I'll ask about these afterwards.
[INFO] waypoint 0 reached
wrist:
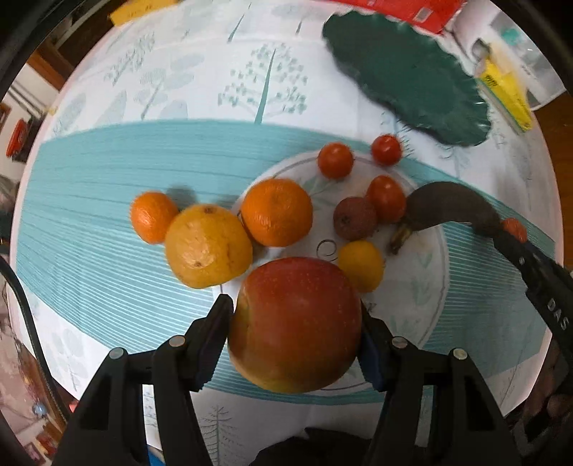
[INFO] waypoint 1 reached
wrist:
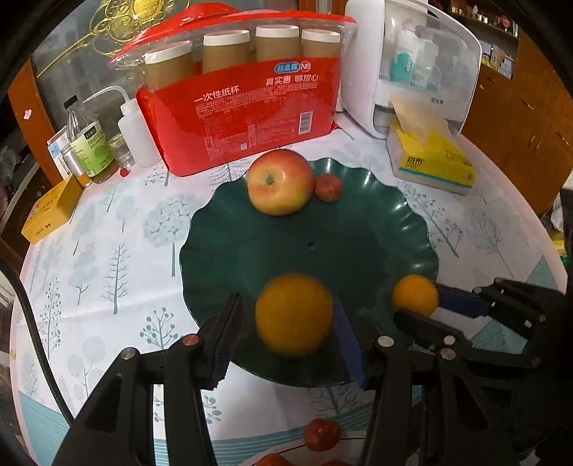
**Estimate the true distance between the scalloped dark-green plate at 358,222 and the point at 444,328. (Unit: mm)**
150

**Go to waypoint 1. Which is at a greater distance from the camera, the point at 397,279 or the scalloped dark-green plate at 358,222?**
scalloped dark-green plate at 358,222

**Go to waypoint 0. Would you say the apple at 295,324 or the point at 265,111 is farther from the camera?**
point at 265,111

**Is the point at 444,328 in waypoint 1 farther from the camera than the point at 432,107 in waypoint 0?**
No

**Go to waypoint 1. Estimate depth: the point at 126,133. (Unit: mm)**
263

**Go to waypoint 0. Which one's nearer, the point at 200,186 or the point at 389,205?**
point at 389,205

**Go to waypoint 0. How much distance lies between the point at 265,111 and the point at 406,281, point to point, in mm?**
189

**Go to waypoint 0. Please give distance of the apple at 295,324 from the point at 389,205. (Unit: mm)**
109

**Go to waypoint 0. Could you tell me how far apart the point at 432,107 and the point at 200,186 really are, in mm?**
258

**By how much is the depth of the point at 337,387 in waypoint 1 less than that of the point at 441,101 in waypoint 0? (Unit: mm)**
31

